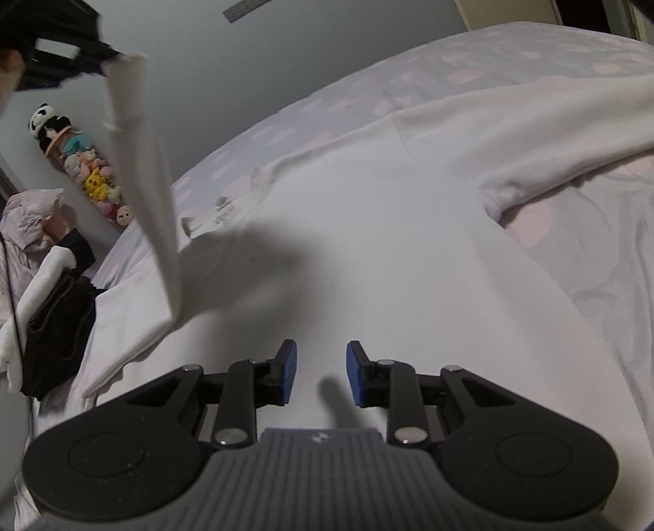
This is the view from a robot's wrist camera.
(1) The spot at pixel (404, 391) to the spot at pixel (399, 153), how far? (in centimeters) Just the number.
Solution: 27.6
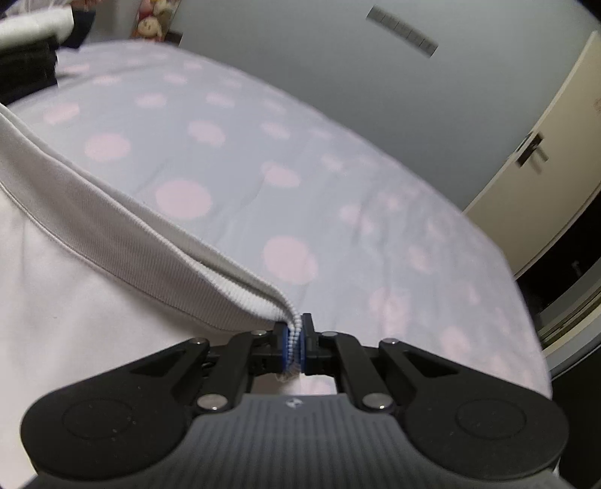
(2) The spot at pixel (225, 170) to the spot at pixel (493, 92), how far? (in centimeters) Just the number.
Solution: 159.2
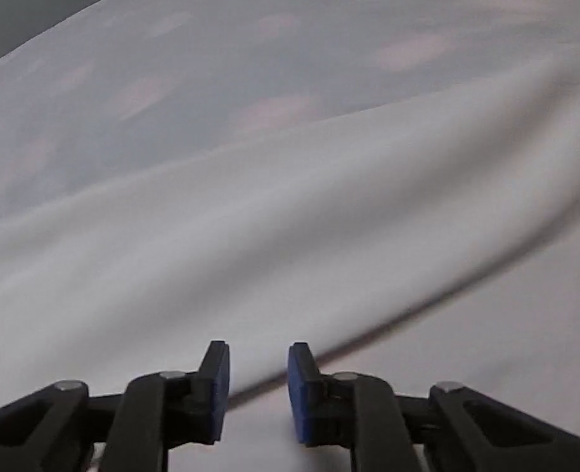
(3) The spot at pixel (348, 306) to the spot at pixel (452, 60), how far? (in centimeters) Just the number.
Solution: 25.2
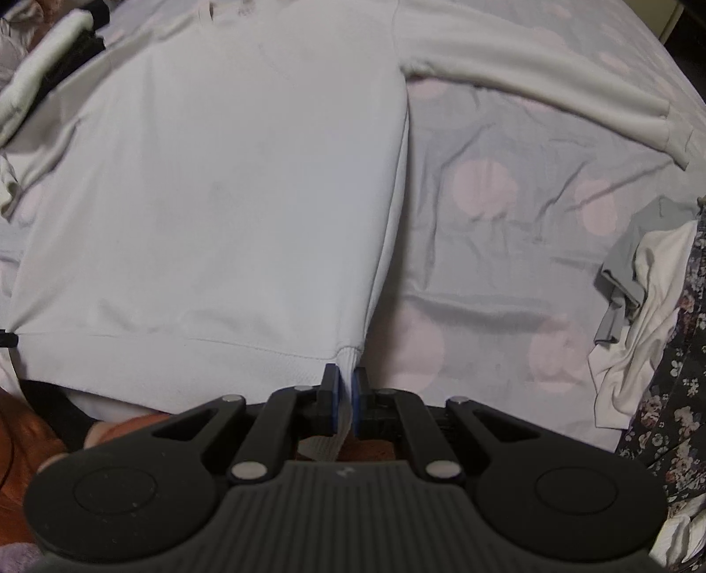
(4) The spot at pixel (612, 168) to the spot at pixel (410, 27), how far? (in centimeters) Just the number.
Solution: 32.7
